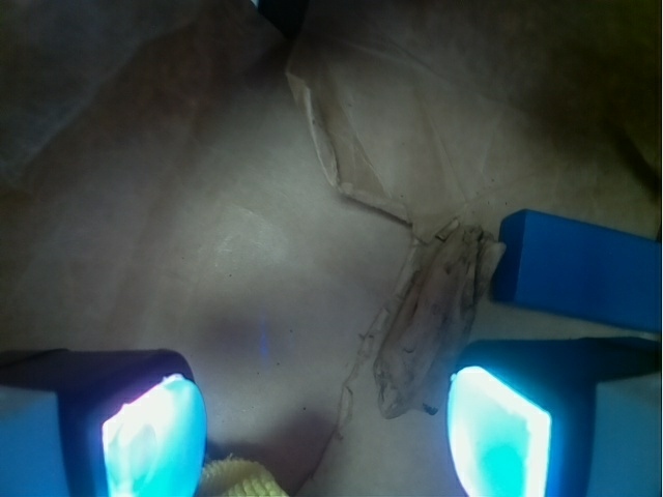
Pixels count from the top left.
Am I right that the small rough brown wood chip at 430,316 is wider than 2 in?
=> no
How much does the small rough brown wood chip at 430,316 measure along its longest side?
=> Probably 6.5 cm.
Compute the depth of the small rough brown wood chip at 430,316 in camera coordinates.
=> 9.7 cm.
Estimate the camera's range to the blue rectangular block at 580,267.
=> Roughly 9.9 cm.
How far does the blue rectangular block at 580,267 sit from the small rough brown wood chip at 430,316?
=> Best guess: 5.0 cm.
